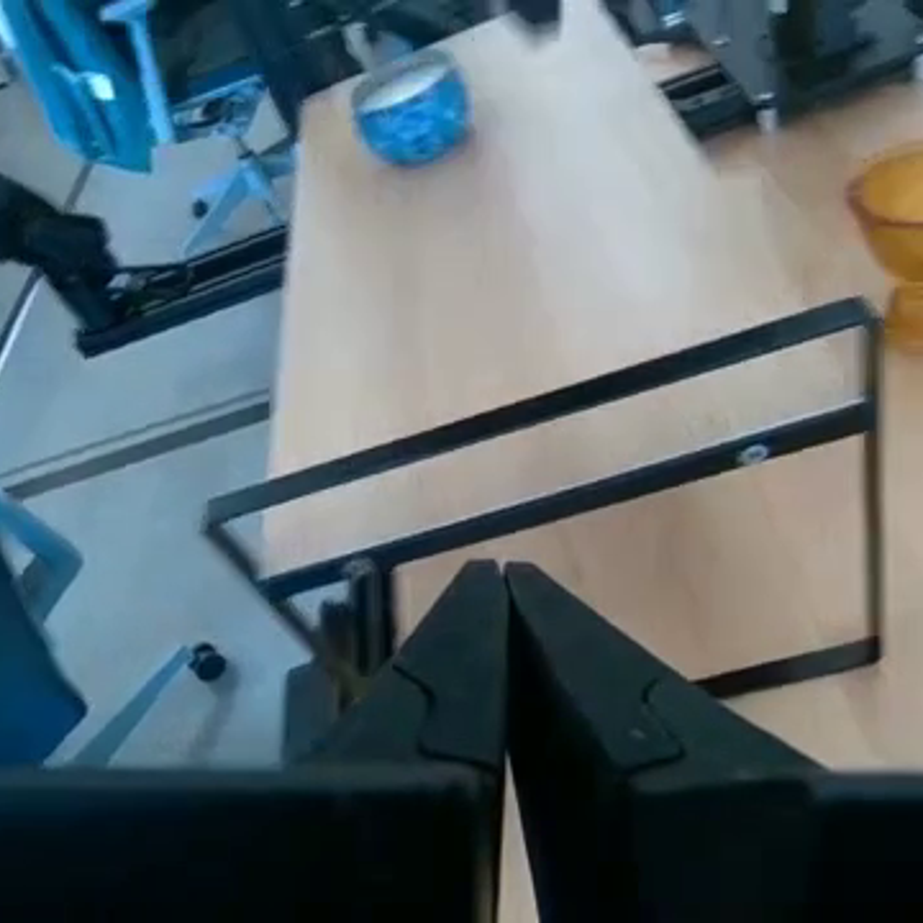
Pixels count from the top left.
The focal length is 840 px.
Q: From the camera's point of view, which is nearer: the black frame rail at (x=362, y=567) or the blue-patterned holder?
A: It looks like the black frame rail is nearer.
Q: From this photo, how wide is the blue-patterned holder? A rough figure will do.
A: I'd put it at 6 cm.
